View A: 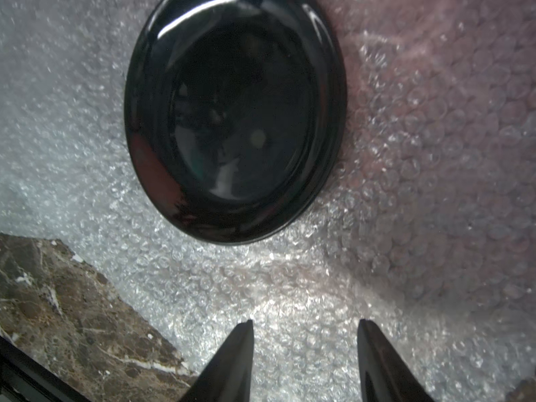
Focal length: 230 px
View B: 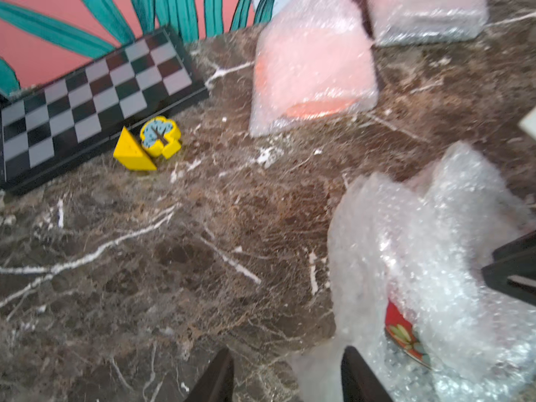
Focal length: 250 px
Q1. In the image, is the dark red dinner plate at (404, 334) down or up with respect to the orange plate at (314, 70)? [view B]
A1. down

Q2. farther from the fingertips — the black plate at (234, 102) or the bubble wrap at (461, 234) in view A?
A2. the black plate

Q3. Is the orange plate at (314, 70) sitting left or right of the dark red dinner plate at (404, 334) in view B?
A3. left

